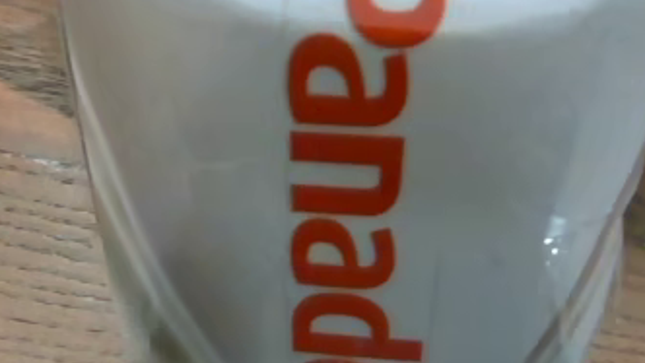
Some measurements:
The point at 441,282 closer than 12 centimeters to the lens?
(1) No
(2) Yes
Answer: (2) Yes
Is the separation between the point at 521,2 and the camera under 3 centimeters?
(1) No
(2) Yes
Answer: (1) No
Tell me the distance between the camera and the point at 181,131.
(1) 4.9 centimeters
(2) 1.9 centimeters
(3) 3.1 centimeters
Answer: (1) 4.9 centimeters
